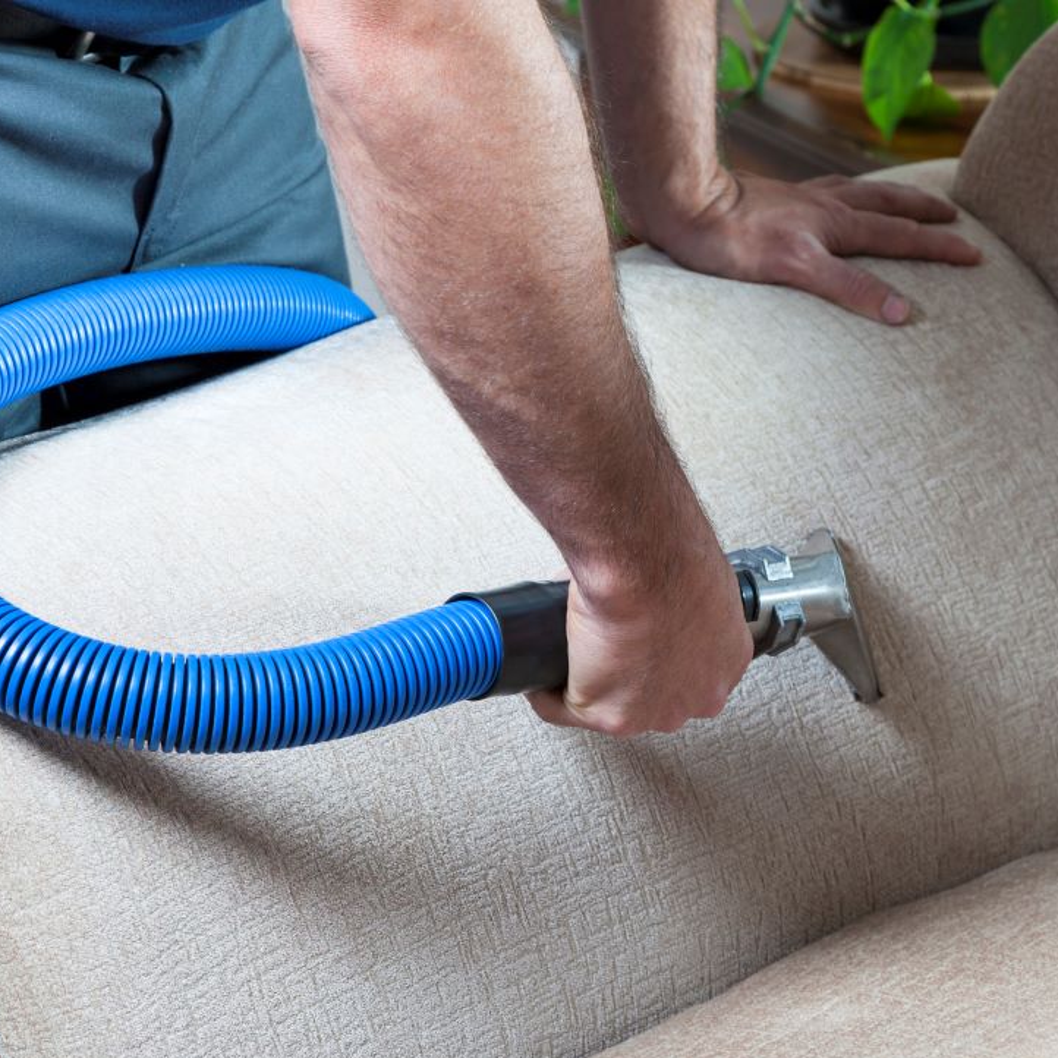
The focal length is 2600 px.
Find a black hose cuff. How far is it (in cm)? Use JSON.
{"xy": [528, 635], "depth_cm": 118.8}
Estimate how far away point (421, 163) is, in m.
1.076
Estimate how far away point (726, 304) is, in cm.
146.8
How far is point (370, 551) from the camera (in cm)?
127.8
